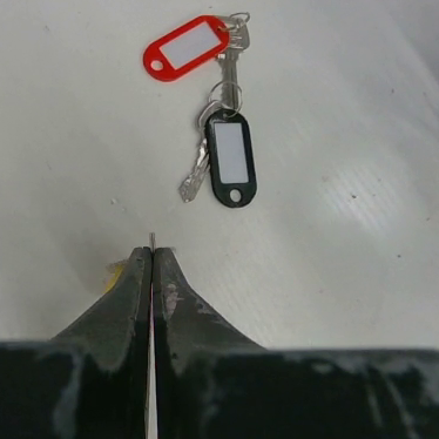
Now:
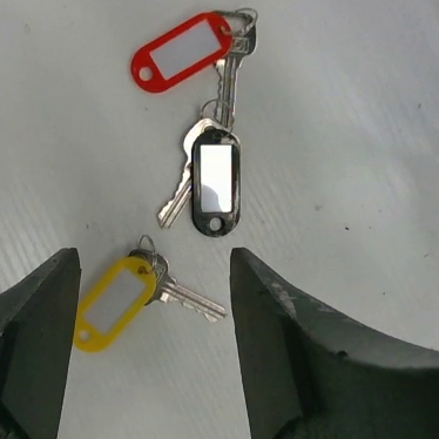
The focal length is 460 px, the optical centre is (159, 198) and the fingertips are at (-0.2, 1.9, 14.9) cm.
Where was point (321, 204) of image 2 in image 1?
[326, 176]
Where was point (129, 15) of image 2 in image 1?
[138, 19]
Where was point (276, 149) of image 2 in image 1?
[280, 128]
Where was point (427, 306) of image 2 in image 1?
out of view
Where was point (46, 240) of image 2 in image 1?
[71, 216]
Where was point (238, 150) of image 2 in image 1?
[248, 128]
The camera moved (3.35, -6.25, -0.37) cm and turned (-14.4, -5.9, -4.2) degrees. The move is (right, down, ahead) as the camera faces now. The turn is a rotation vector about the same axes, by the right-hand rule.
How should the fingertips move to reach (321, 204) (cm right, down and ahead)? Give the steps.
Same point in image 1: (326, 176)
Lens distortion: small
Without the rotation = (326, 176) rotated by (14.4, 5.9, 4.2) degrees = (396, 68)
Shift in y = 68 - 204 = -136 px
Pixels from centre = 68 - 198 = -130 px
Depth = (focal length * move down - pixels from centre * move ahead) / shift = (460 * (-6.25) - (-130) * (-0.37)) / (-136) = (-2875 - 48.1) / (-136) = -2923.1 / (-136) = 21.5 cm
Right of the camera = (x - centre x) * depth / focal length = (321 - 159) * 21.5 / 460 = 7.6 cm
Down from the camera = (y - centre y) * depth / focal length = (204 - 198) * 21.5 / 460 = 0.3 cm
From the fingertips = (right, down, depth) - fingertips = (7.6, 0.3, 21.5) - (-0.2, 1.9, 14.9) = (7.8, -1.6, 6.6) cm
Would closing now pinch that exact spot? no
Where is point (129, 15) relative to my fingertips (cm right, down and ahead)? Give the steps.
Same point in image 1: (138, 19)
Lens distortion: small
Without the rotation = (138, 19) rotated by (14.4, 5.9, 4.2) degrees = (206, -132)
Shift in y = -132 - 15 = -147 px
Pixels from centre = -132 - 198 = -330 px
Depth = (focal length * move down - pixels from centre * move ahead) / shift = (460 * (-6.25) - (-330) * (-0.37)) / (-147) = (-2875 - 122.1) / (-147) = -2997.1 / (-147) = 20.4 cm
Right of the camera = (x - centre x) * depth / focal length = (129 - 159) * 20.4 / 460 = -1.3 cm
Down from the camera = (y - centre y) * depth / focal length = (15 - 198) * 20.4 / 460 = -8.1 cm
From the fingertips = (right, down, depth) - fingertips = (-1.3, -8.1, 20.4) - (-0.2, 1.9, 14.9) = (-1.1, -10.0, 5.5) cm
Would closing now pinch that exact spot? no
